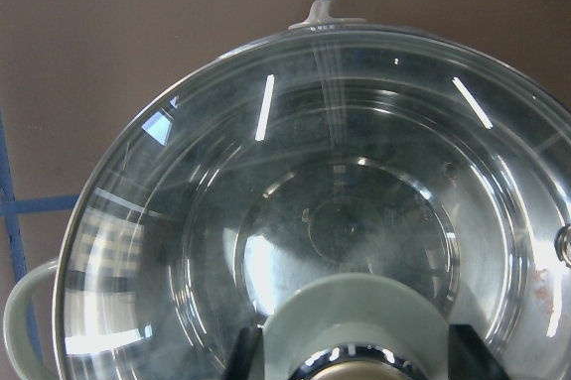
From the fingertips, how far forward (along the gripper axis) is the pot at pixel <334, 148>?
11 centimeters along the approach axis.
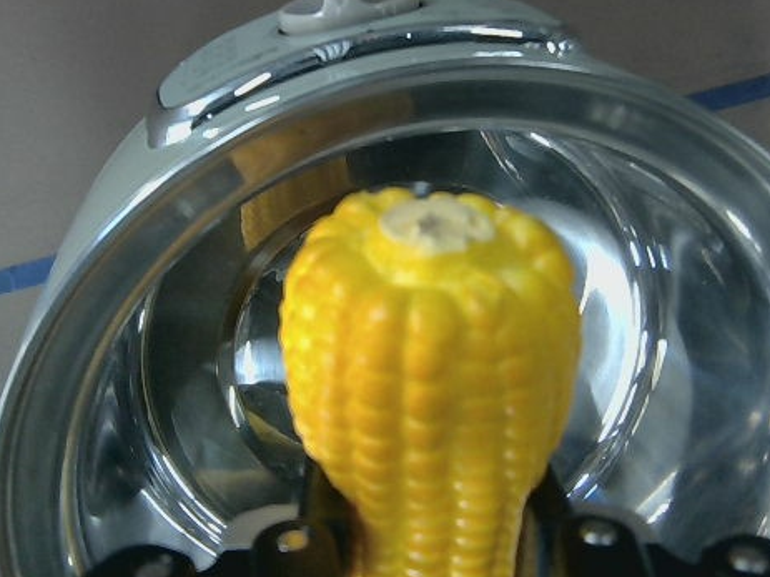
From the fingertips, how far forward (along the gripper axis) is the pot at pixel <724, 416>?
8 centimeters along the approach axis.
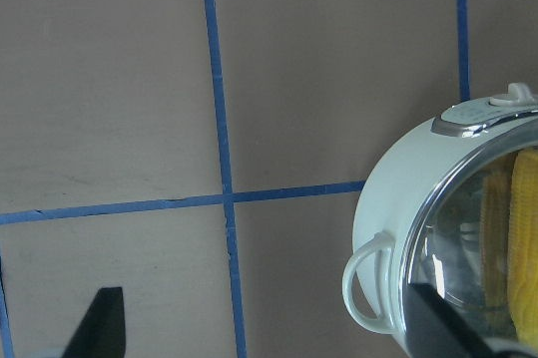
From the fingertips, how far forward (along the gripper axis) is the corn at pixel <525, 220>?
22 centimeters along the approach axis.
